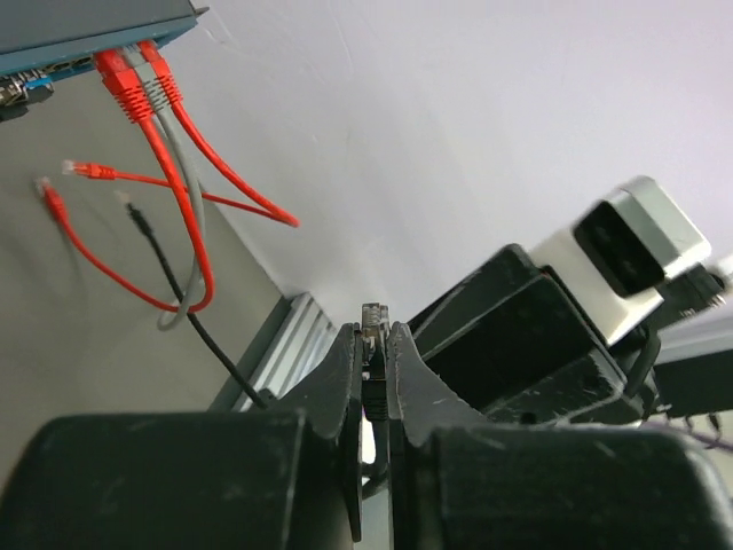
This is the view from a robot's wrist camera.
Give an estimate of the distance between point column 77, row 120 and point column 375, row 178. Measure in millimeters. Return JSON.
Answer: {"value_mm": 370}
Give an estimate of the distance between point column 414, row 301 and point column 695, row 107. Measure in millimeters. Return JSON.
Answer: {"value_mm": 459}
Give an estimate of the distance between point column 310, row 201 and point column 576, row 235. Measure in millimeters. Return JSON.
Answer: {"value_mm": 521}
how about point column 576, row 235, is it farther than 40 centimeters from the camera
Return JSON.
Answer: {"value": false}
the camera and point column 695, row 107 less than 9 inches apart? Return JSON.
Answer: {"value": false}
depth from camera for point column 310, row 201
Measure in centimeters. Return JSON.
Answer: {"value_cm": 68.4}
